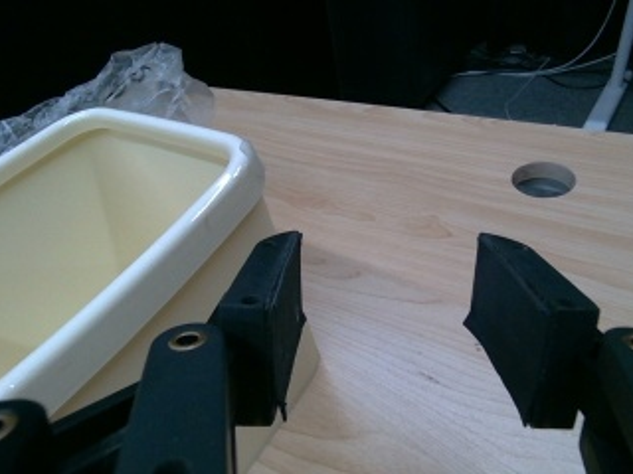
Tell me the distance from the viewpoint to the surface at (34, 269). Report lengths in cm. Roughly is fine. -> 27 centimeters
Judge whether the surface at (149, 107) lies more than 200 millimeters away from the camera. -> yes
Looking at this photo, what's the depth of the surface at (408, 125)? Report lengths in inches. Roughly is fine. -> 18 inches
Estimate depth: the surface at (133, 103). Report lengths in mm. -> 299 millimeters
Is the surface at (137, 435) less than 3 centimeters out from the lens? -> no
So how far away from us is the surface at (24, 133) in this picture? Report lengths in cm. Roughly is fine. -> 36 centimeters
